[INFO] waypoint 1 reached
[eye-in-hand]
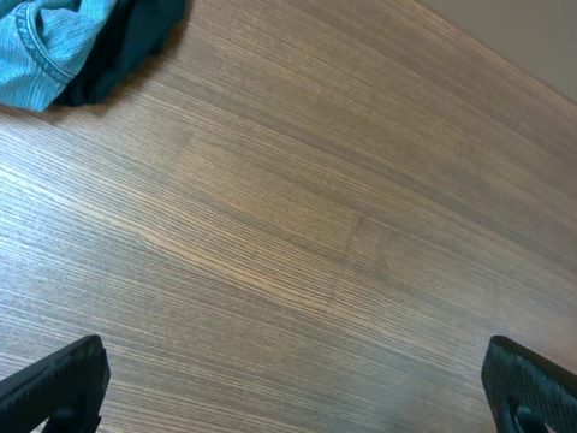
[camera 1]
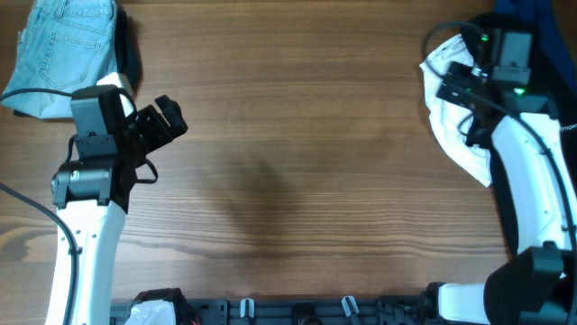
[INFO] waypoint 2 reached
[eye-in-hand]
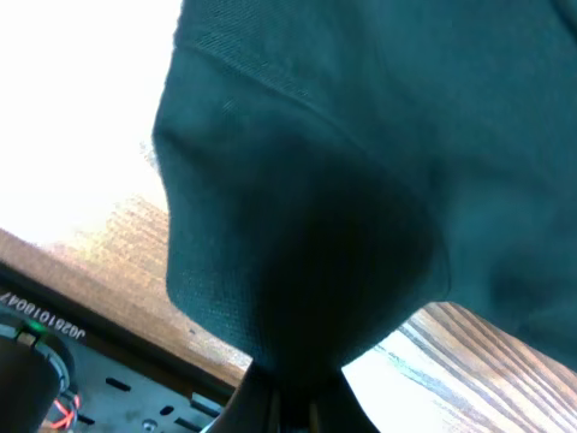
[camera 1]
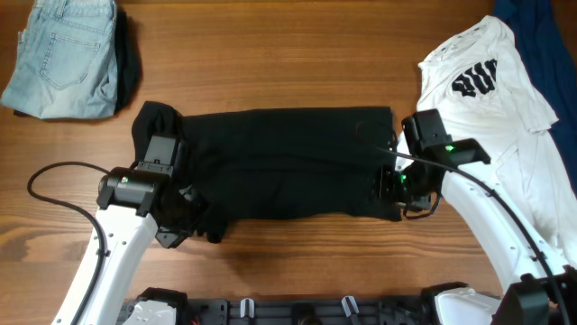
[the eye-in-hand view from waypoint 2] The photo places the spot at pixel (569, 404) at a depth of 30.1 centimeters.
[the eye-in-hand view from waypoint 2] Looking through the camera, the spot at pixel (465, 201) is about 20.8 centimeters away.
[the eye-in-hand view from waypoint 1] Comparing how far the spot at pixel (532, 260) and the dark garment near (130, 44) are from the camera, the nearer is the dark garment near (130, 44).
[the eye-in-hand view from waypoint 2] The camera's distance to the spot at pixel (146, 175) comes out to 19.4 centimeters.
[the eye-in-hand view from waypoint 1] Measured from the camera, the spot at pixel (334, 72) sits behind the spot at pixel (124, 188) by 8.8 centimeters.
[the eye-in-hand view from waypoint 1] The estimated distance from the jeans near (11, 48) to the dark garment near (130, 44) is 8.1 centimeters.
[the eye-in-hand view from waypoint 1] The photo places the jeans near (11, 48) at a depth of 24.7 centimeters.
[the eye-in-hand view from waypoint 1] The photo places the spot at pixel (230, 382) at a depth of 29.0 centimeters.
